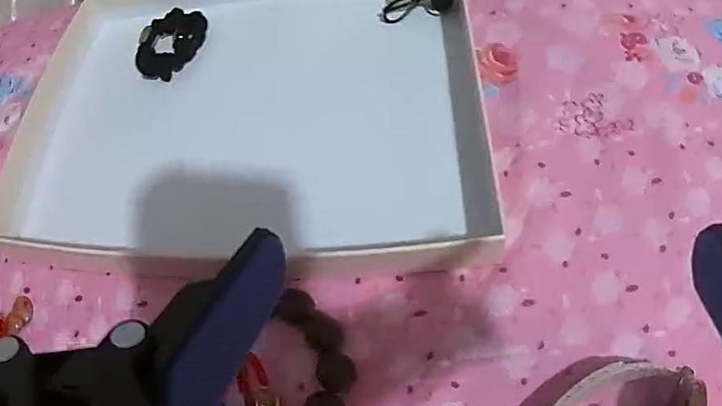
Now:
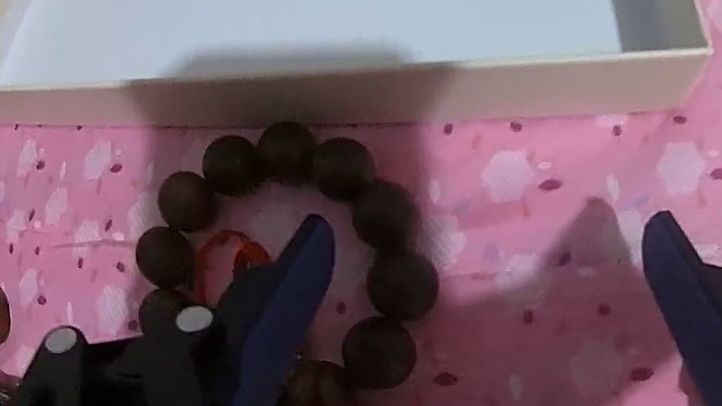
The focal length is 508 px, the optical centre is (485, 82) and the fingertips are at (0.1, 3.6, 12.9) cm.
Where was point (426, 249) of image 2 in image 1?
[348, 352]
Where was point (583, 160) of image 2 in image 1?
[440, 298]
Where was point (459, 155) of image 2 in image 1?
[365, 297]
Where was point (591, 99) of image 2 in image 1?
[441, 262]
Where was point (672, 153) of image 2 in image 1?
[495, 291]
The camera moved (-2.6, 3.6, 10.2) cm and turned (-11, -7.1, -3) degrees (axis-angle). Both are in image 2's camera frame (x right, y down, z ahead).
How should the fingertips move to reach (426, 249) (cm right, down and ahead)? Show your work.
Match in image 1: (348, 352)
Lens distortion: too large to triangulate
Depth ~ 13.8 cm
Right of the camera ~ -1.7 cm
Down from the camera ~ 4.8 cm
From the fingertips = (right, down, depth) - fingertips = (-1.7, 4.8, 13.8) - (0.1, 3.6, 12.9) = (-1.8, 1.2, 0.9) cm
If I closed now, would that point be between the fingertips? maybe
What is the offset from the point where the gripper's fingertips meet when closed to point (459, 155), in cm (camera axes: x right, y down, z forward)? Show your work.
Match in image 1: (365, 297)
Lens distortion: too large to triangulate
Depth ~ 15.3 cm
Right of the camera = (x - centre x) * depth / focal length = (459 - 485) * 15.3 / 508 = -0.8 cm
Down from the camera = (y - centre y) * depth / focal length = (155 - 82) * 15.3 / 508 = 2.2 cm
From the fingertips = (right, down, depth) - fingertips = (-0.8, 2.2, 15.3) - (0.1, 3.6, 12.9) = (-0.9, -1.4, 2.4) cm
If I closed now, would that point be between the fingertips? no
